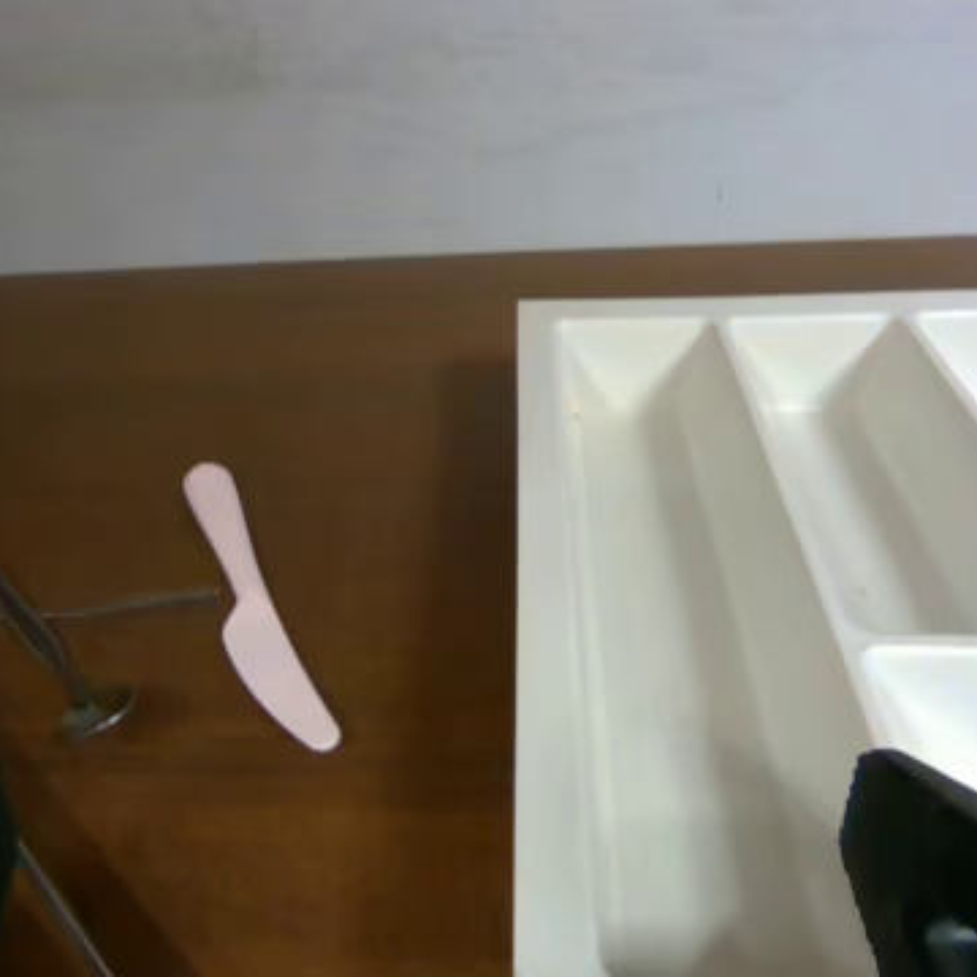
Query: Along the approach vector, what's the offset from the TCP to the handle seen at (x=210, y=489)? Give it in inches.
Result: That'd be 11.4 inches.
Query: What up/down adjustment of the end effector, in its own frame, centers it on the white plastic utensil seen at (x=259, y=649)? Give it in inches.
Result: Move the gripper 4.8 inches down.
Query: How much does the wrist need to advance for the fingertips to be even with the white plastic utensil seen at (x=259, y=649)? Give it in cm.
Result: Still 19.3 centimeters.
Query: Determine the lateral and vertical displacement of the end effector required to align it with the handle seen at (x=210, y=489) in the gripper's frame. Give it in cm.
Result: It's 10.3 centimeters left and 10.4 centimeters down in the gripper's frame.
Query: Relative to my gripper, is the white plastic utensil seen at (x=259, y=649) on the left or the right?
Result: I'd say left.
